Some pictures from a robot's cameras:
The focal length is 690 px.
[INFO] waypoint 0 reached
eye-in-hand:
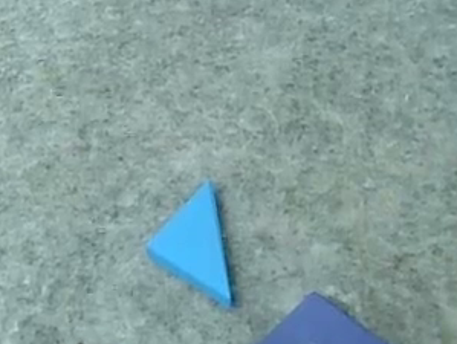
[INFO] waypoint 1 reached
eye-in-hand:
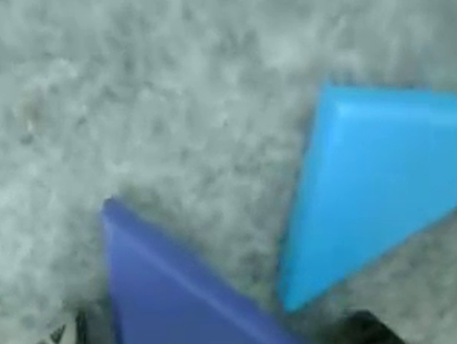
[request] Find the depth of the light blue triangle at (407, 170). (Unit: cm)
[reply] 11.0
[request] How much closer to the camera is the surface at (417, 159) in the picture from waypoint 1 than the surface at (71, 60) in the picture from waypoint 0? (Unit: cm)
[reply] 17.4
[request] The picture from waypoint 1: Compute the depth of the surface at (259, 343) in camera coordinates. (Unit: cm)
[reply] 11.9
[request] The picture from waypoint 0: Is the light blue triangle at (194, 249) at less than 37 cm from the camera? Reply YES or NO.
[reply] YES
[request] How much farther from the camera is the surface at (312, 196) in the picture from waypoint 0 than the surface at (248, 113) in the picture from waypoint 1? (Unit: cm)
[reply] 12.8
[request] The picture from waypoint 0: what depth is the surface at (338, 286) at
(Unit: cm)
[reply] 21.6
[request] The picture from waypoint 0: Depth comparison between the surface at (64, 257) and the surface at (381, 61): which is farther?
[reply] surface at (381, 61)
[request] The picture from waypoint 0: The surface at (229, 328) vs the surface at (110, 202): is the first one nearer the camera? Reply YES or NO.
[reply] YES
